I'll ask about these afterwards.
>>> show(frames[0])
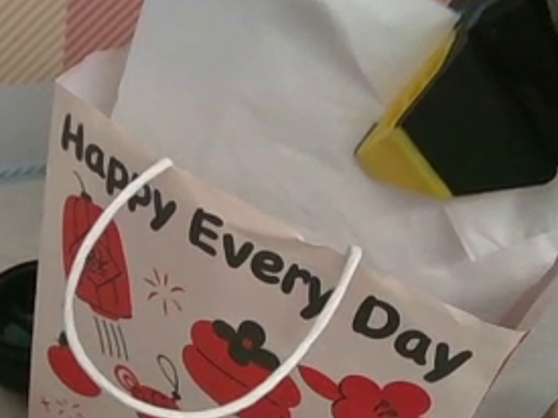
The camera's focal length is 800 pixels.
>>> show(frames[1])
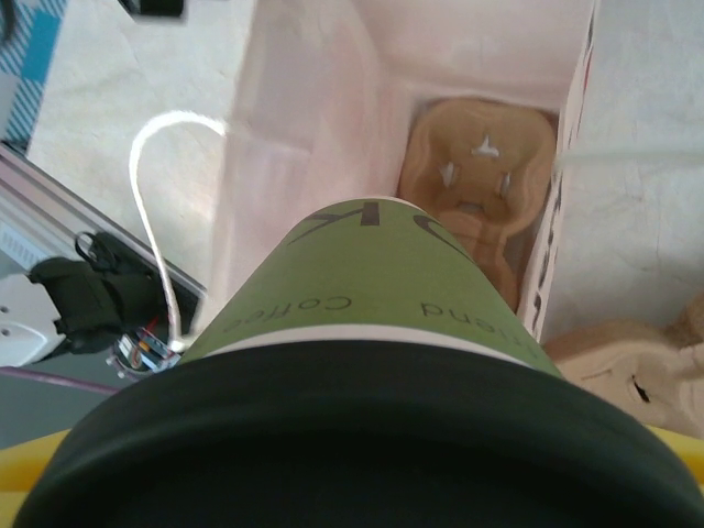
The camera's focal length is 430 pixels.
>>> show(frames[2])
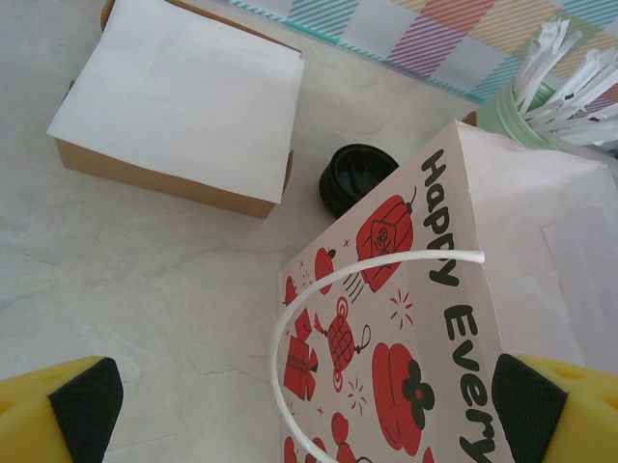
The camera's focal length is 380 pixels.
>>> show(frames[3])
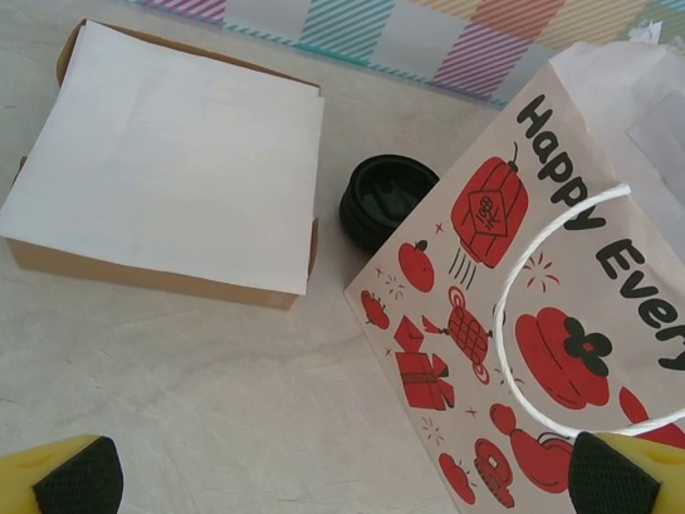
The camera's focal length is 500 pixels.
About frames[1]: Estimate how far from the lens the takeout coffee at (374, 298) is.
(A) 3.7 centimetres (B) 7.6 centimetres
B
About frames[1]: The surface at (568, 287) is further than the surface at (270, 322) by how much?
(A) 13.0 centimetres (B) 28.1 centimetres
B
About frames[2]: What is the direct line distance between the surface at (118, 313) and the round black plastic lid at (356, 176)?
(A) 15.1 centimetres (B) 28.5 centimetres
B
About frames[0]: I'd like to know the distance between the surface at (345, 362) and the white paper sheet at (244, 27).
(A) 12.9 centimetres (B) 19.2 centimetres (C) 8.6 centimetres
A
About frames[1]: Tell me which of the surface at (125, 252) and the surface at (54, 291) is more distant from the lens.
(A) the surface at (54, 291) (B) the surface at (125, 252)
B
